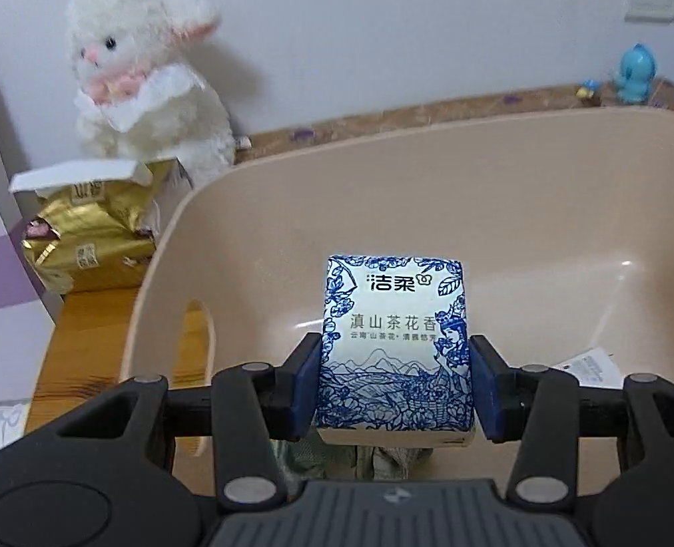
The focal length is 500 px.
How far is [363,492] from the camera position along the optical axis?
6.3 cm

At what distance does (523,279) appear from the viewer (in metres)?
0.32

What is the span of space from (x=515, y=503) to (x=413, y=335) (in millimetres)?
90

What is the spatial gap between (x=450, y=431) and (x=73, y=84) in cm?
56.6

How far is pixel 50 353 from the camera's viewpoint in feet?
1.16

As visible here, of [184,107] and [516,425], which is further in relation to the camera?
[184,107]

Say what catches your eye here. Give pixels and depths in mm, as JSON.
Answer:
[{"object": "white plush lamb", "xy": [147, 78], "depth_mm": 400}, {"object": "beige bin", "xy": [529, 164], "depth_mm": 275}, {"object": "opened gold packet box", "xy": [89, 231], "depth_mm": 376}, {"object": "tissue pack", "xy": [392, 345], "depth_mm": 147}]

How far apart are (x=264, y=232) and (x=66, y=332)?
0.21 m

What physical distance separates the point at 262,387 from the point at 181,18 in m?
0.40

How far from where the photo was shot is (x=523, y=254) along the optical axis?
31.4 cm

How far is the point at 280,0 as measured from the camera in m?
0.47

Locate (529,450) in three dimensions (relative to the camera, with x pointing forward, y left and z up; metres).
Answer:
(0.071, -0.029, -0.029)

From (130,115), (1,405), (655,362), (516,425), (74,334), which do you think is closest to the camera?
(516,425)

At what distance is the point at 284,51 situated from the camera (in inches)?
20.19

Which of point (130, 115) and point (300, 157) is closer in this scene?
point (300, 157)

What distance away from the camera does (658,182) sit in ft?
0.87

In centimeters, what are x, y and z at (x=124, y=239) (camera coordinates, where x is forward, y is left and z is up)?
(37.0, 16.9, 2.4)

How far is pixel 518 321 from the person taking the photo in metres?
0.30
